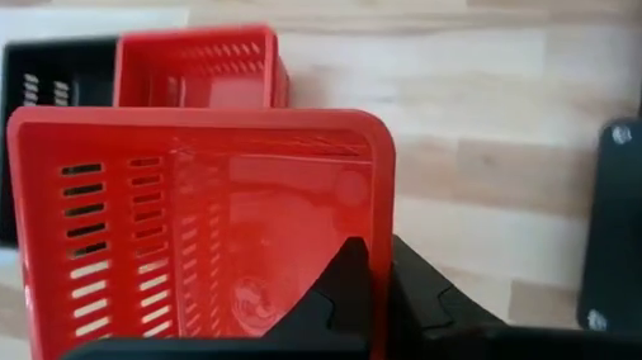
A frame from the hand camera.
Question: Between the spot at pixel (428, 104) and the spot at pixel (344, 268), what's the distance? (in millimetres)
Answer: About 220 millimetres

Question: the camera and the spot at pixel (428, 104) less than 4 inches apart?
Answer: No

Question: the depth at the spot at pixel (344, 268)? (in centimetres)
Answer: About 8.4 centimetres

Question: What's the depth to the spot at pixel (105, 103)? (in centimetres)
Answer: About 34.4 centimetres

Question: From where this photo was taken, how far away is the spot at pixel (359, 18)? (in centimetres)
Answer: About 29.4 centimetres

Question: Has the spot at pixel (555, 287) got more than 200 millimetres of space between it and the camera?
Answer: Yes

